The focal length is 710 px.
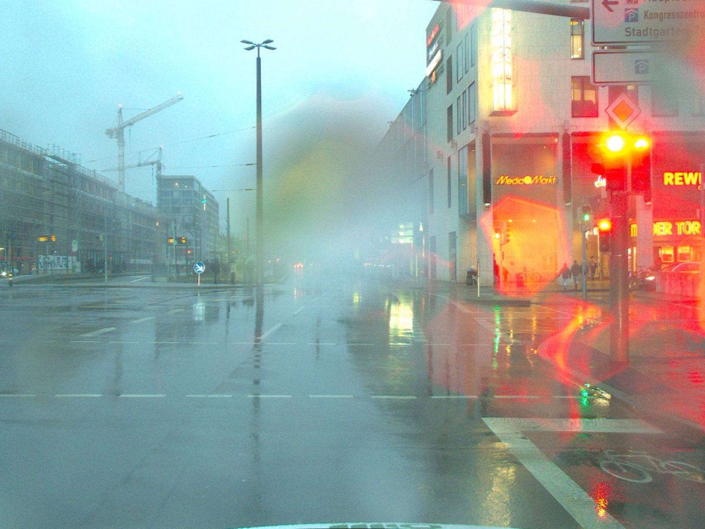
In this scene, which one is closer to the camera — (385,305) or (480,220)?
(480,220)

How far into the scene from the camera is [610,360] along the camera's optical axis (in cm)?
1059

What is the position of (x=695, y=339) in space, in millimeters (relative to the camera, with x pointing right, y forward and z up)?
(6149, 12807, -1286)

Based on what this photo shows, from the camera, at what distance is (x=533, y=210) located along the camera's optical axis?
48.7 meters

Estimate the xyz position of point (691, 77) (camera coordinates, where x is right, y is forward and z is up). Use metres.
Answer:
(5.00, 10.52, 2.63)

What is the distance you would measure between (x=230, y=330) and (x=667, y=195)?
30.8 meters

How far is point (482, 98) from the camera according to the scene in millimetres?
11125

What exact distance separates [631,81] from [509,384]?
4.85m

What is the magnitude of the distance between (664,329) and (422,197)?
138 feet

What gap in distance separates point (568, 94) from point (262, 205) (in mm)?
35802

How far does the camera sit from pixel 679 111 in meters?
45.4

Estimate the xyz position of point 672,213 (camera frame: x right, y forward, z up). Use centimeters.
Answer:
(2201, 4901, 335)

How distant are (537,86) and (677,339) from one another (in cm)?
551

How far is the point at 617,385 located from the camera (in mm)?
8864

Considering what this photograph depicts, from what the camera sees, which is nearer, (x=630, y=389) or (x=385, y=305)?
(x=630, y=389)

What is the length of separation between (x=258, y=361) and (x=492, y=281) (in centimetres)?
3637

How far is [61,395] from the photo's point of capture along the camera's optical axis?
7.75 metres

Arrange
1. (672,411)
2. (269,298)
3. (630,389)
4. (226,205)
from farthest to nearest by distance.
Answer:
(269,298) > (226,205) > (630,389) > (672,411)

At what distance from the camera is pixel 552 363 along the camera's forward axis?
11009mm

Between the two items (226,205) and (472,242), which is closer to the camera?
(226,205)

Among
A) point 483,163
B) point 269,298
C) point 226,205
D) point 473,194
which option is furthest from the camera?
point 269,298

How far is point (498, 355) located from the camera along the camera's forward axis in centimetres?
4863

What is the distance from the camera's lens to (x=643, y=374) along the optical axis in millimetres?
9540
